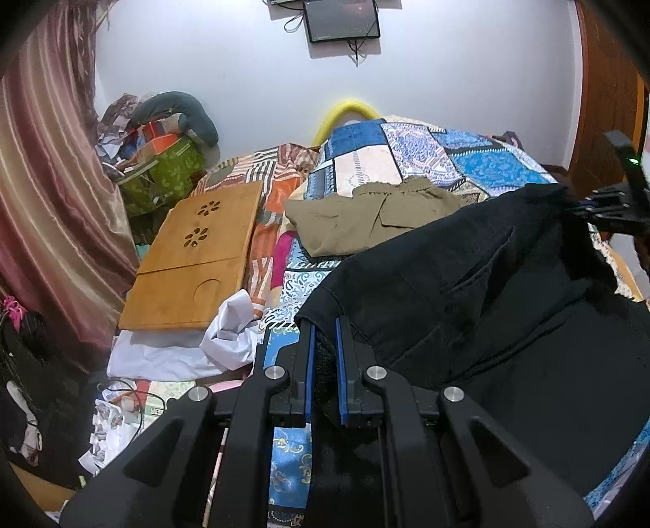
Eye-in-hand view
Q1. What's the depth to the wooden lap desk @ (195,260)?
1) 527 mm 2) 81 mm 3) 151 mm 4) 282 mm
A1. 1) 527 mm

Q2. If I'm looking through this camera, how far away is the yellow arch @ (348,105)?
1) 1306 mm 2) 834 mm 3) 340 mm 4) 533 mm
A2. 1) 1306 mm

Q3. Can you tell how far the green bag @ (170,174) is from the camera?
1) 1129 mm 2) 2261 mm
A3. 1) 1129 mm

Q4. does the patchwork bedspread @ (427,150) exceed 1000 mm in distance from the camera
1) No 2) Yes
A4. 1) No

